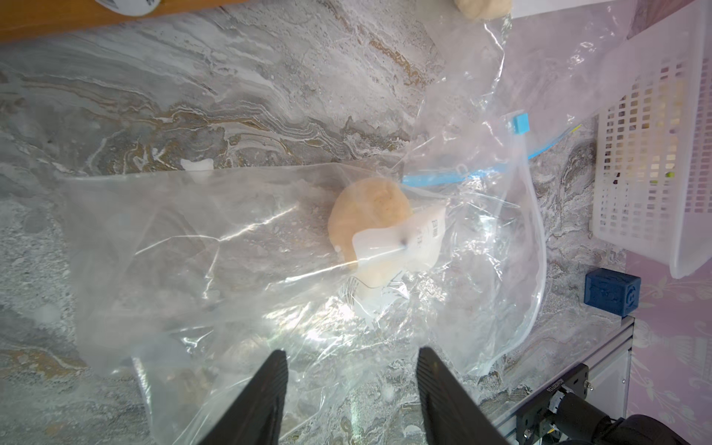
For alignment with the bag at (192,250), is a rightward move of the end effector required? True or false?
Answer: false
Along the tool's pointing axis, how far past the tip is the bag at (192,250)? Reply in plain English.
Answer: To be level with the bag at (192,250), the gripper must still advance 3.8 in.
